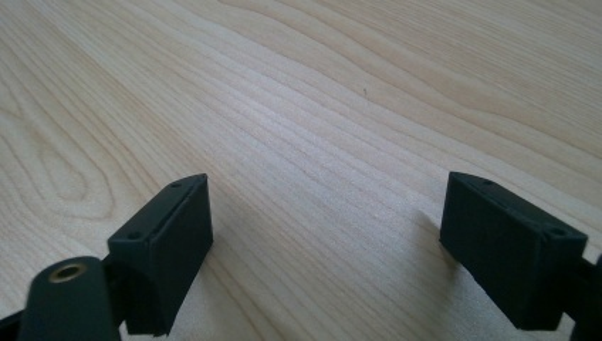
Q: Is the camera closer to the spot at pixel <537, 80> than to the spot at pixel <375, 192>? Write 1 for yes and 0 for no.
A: 0
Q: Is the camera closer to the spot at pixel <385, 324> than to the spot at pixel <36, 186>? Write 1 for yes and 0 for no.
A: 1
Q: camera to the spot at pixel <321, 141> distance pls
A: Around 123 mm.
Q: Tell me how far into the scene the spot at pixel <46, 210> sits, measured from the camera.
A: Around 108 mm.
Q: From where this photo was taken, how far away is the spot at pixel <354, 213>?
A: Around 108 mm.
